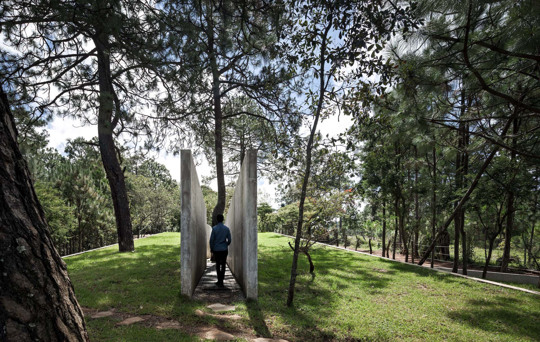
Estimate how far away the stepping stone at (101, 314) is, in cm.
432.8
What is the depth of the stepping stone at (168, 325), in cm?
401.2
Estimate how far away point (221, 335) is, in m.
3.732
